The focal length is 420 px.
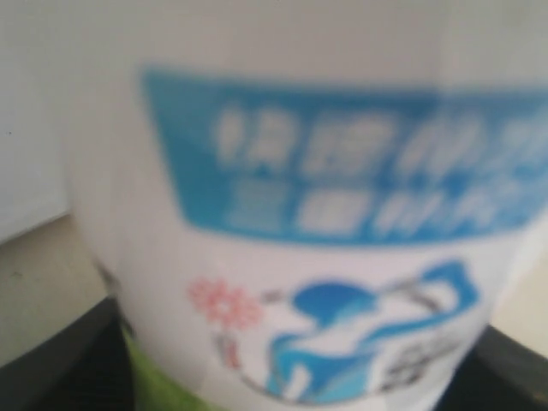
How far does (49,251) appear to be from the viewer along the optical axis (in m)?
0.16

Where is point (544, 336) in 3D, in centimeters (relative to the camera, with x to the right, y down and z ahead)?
(13.5, 7.3, 21.2)

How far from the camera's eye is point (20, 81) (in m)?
0.22

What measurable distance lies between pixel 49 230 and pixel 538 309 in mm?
240

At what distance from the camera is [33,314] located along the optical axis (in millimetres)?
144

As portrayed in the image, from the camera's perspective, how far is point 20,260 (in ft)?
0.51

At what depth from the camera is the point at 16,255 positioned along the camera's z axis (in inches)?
6.17

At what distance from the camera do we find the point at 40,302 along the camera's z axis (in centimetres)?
14.7

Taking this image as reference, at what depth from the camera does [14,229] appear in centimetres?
16.2

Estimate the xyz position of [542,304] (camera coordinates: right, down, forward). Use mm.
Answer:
(145, 62, 229)

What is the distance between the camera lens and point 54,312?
14.7 centimetres

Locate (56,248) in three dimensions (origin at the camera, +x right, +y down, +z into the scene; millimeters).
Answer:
(-83, 23, 163)

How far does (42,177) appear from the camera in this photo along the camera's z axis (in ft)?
0.60
